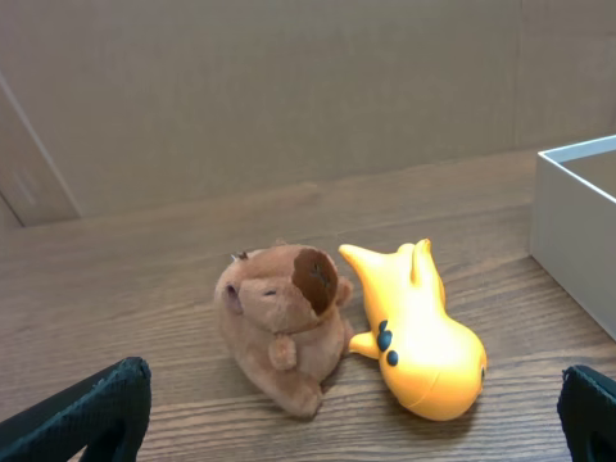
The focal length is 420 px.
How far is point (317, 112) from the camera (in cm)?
56.3
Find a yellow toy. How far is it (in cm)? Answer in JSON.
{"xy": [425, 347], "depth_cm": 23.8}
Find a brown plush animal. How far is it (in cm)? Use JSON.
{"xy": [282, 290], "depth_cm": 24.6}
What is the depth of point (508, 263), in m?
0.39
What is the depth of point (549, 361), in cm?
28.6
